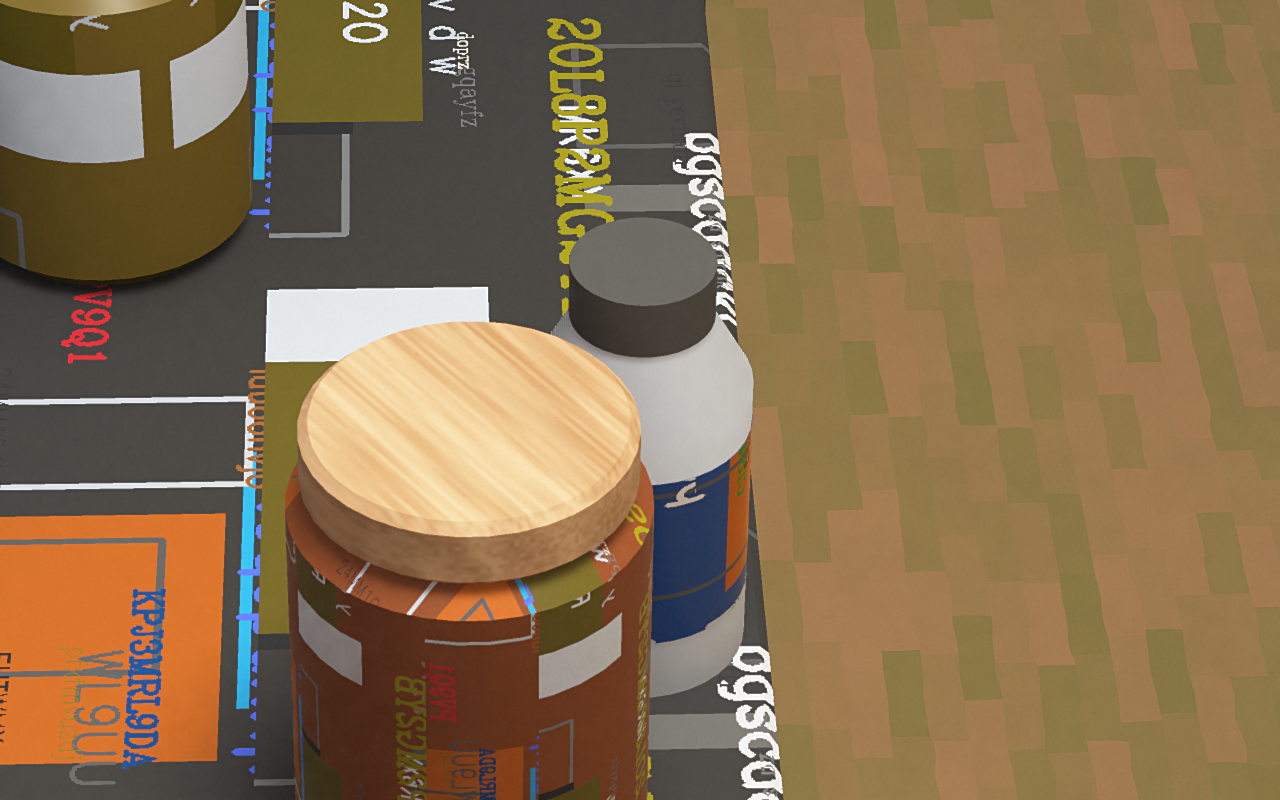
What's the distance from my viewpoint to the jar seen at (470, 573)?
About 89.6 centimetres from the camera.

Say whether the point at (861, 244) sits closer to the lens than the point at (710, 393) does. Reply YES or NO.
NO

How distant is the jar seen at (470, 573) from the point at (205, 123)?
They're about 24.0 centimetres apart.

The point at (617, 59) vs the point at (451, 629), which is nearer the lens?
Going with the point at (451, 629).

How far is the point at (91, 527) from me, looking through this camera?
105.8 centimetres.

